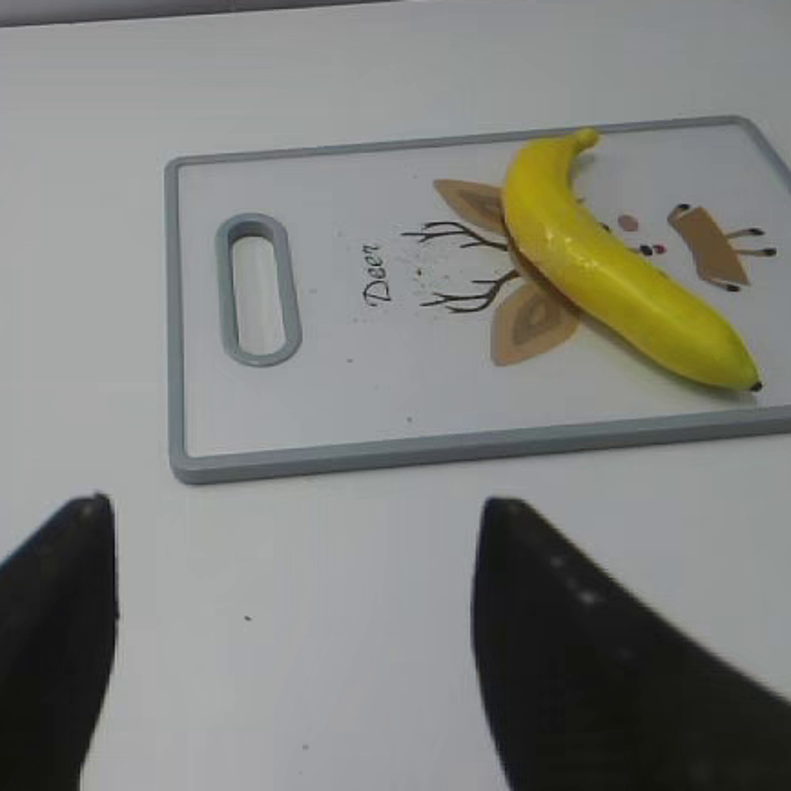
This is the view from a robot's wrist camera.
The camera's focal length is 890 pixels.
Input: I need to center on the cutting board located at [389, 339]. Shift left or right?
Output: right
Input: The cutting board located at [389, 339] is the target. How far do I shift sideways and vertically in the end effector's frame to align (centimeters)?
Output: right 5.1 / down 9.2
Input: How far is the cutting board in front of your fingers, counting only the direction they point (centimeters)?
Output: 32.1
